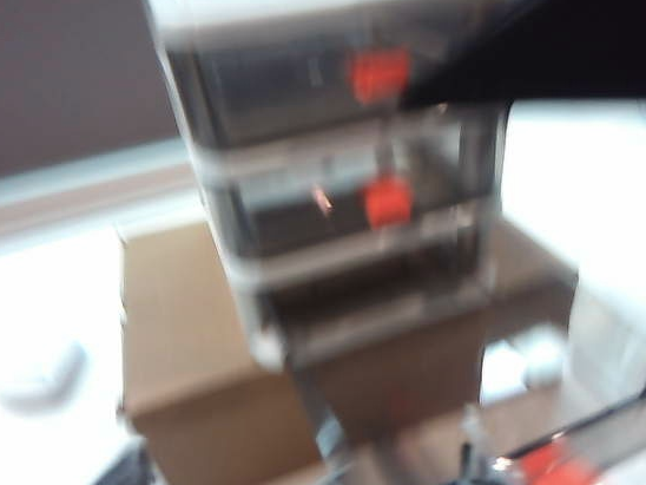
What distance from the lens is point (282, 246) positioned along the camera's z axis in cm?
21.8

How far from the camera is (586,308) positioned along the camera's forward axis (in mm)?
379

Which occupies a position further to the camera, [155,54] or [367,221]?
[155,54]

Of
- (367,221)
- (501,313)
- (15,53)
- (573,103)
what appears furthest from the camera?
(15,53)

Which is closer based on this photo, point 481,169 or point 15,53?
point 481,169

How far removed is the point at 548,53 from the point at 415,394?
19.0 centimetres

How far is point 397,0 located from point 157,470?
0.227 meters

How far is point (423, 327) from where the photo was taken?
0.854 ft

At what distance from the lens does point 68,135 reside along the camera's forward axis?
629 mm

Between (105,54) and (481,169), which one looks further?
(105,54)

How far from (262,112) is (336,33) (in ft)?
0.120

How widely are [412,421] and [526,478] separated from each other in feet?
0.357

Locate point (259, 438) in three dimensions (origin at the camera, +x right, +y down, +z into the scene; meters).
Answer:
(-0.031, 0.097, 0.265)

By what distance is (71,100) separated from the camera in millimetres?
611

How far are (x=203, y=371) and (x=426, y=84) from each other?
160mm

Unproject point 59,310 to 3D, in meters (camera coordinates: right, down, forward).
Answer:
(-0.216, 0.056, 0.456)

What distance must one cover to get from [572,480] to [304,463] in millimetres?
143

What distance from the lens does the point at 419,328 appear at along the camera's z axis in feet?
0.853

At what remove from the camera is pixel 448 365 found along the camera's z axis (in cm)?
28.0

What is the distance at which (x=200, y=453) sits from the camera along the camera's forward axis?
25.8 centimetres

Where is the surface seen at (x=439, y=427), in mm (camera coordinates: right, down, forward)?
(67, 108, 307)

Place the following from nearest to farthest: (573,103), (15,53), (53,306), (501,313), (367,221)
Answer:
(573,103)
(367,221)
(501,313)
(53,306)
(15,53)

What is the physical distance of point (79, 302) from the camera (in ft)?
1.516
